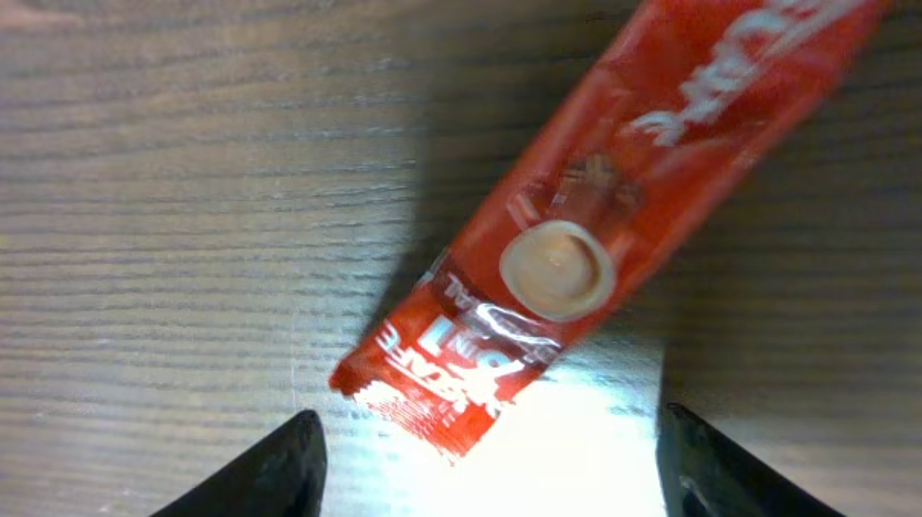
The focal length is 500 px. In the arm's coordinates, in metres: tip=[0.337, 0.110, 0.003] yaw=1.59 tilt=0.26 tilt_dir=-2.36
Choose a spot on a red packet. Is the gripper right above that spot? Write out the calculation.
Red packet: at (718, 69)
Where the gripper would land: (486, 443)
Gap right in the picture ≈ 0.034 m
Gap up in the picture ≈ 0.067 m
Picture right, in the arm's axes = (cos(yaw), sin(yaw)) = (cos(1.59), sin(1.59)) = (-0.019, 1.000)
Picture up, in the arm's axes = (-sin(yaw), cos(yaw)) = (-1.000, -0.019)
Move = gap right × picture right + gap up × picture up = 0.034 × (-0.019, 1.000) + 0.067 × (-1.000, -0.019) = (-0.068, 0.033) m
Goal = tip + move = (0.337, 0.110) + (-0.068, 0.033) = (0.269, 0.143) m
Distance to move = √((-0.068)² + 0.033²) = 0.076 m
Lined up (within 0.02 m)? 0.076 ≥ 0.02, so no
